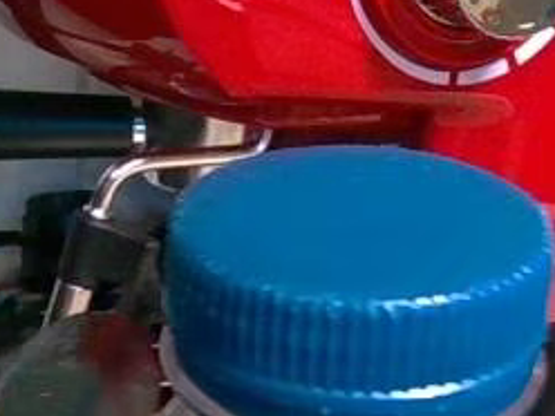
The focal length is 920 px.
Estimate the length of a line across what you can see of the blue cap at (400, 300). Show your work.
Physical size ≈ 3.0 cm
Edges: (166, 300), (547, 300)
Size in pixels = 547 - 166 = 381 px
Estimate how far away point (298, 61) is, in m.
0.20
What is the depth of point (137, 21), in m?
0.20
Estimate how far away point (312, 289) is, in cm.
6.6
